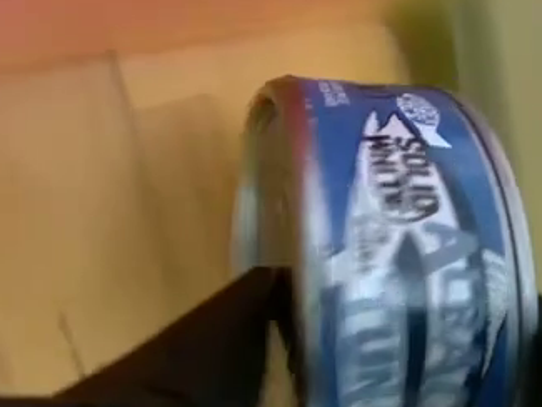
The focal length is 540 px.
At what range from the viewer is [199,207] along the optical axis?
0.150 m

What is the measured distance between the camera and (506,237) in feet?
0.246

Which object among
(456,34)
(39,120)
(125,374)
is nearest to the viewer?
(125,374)

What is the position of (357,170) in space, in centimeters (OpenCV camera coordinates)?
(1.2, -0.5, 7.5)

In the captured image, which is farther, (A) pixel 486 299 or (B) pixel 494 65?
(B) pixel 494 65

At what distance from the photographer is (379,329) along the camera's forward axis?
0.070 meters

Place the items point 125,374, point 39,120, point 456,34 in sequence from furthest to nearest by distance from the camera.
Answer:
1. point 456,34
2. point 39,120
3. point 125,374

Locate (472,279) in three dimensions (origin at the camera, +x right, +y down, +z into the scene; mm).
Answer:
(28, 11, 73)

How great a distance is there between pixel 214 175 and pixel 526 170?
0.291 ft

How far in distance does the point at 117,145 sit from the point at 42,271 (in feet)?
0.114

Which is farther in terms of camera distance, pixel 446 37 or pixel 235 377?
pixel 446 37

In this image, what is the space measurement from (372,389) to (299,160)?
0.033 metres

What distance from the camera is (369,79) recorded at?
0.171m

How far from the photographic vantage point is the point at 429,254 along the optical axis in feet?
0.238

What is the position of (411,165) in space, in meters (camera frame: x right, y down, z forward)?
(0.020, -0.005, 0.077)

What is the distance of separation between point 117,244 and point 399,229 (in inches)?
3.47

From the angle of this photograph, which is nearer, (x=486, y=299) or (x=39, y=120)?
(x=486, y=299)

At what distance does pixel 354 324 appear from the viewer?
70 millimetres

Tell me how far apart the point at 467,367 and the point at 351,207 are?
2.7 cm

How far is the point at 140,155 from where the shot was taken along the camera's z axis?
0.142m

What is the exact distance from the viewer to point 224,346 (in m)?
0.072

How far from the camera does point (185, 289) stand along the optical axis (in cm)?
14.9

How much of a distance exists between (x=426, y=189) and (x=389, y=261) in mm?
12
